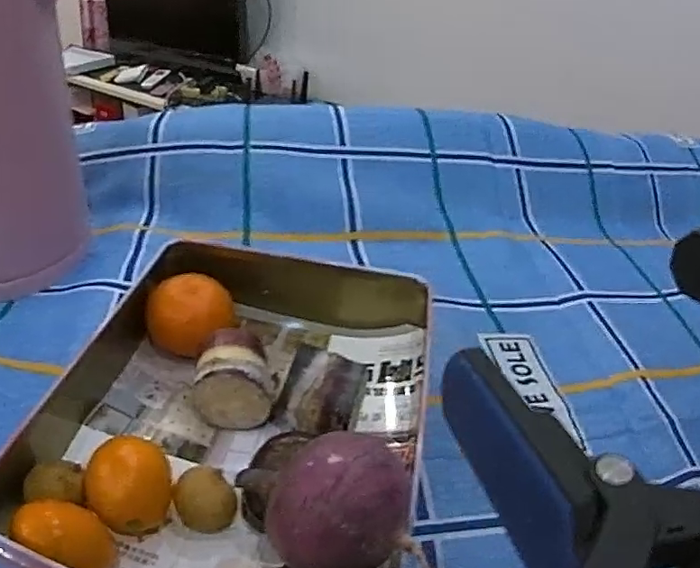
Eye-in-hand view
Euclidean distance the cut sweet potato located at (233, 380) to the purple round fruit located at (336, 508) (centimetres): 9.7
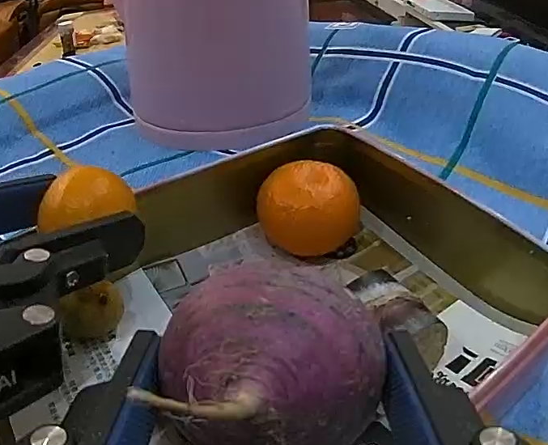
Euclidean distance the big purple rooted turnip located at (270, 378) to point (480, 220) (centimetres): 13.2
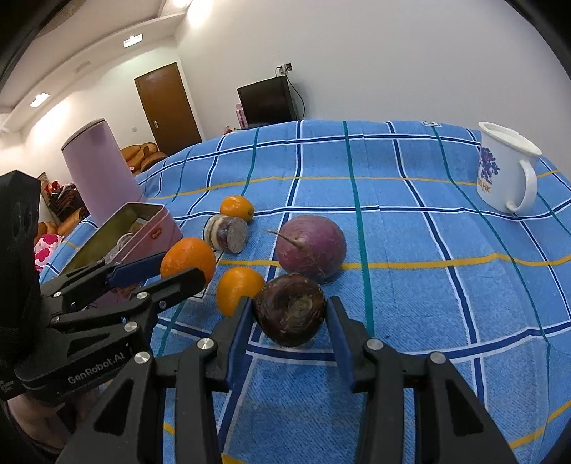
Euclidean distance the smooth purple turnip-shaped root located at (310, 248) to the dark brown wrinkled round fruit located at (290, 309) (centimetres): 4.6
